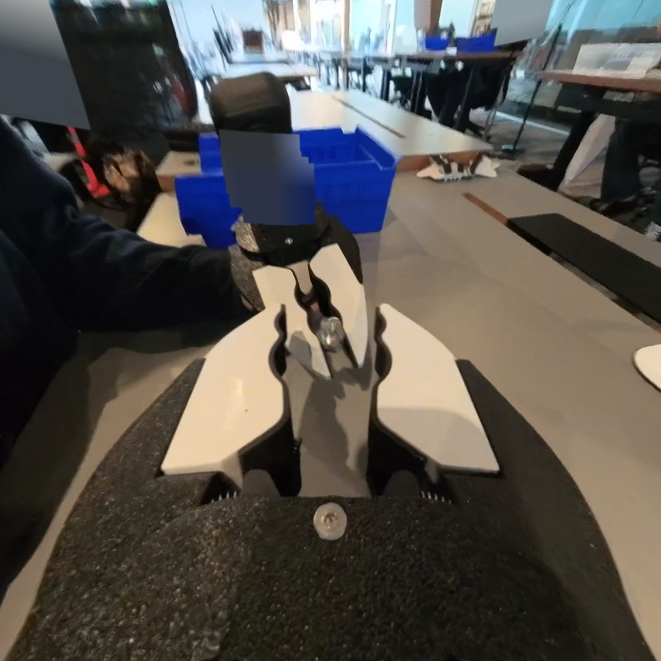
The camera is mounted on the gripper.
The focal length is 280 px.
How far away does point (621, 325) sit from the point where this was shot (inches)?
About 11 in.
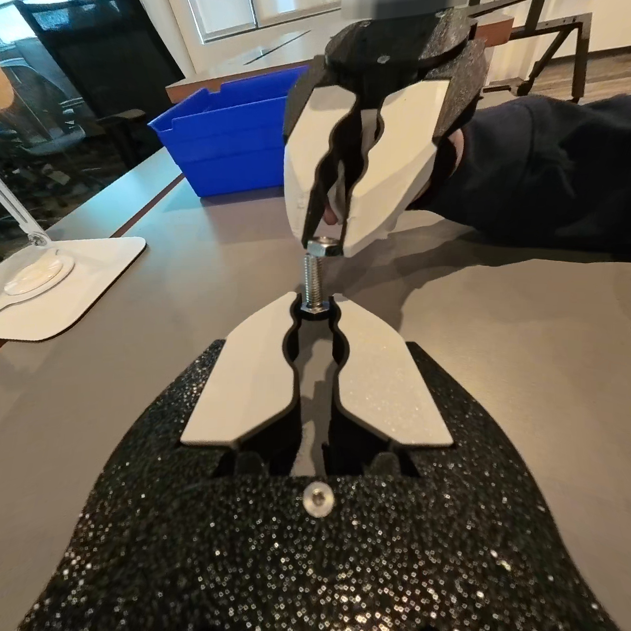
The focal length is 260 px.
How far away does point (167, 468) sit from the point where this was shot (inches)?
About 2 in.
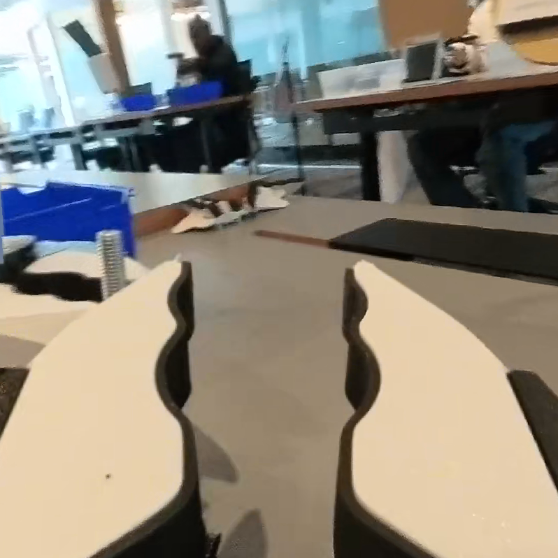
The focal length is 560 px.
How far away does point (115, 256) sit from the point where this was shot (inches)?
About 7 in.
